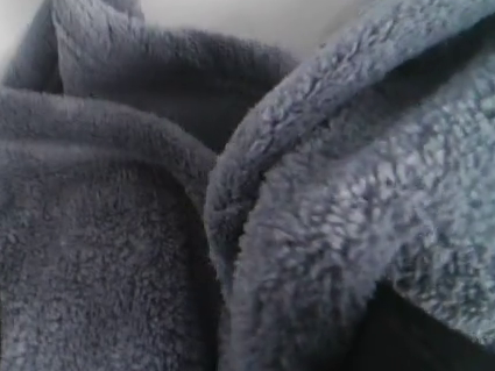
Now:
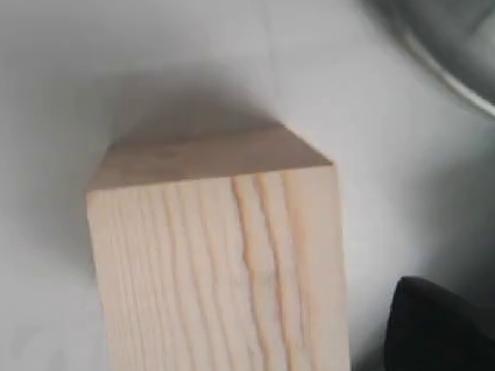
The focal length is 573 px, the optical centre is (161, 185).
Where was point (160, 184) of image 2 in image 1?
out of view
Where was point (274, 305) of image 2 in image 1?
out of view
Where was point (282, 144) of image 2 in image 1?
out of view
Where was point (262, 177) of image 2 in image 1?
out of view
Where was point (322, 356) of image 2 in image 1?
out of view
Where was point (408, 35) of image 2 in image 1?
out of view
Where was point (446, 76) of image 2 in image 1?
out of view
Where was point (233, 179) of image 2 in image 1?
out of view
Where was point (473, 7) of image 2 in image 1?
out of view
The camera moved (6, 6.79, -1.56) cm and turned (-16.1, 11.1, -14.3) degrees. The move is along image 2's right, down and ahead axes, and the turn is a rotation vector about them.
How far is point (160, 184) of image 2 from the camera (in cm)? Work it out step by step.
Same point in image 1: out of view, so can't triangulate
Estimated depth: about 17.5 cm
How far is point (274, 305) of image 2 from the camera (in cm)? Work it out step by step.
Same point in image 1: out of view, so can't triangulate
Estimated depth: about 18.2 cm
